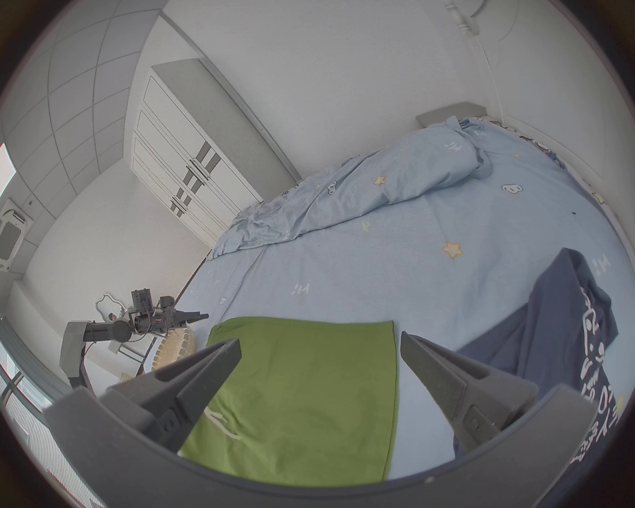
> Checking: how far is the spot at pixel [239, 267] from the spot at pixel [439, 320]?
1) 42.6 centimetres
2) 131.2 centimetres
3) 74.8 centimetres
3
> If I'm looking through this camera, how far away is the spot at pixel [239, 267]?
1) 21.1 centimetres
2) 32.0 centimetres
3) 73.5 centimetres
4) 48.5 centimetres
3
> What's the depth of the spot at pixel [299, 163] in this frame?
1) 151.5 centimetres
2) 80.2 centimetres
1
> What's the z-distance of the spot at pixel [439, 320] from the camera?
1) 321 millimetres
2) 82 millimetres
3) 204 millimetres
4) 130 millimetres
3
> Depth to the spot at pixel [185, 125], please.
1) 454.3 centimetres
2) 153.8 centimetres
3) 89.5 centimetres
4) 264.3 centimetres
3
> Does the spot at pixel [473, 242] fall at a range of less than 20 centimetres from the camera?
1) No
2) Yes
1
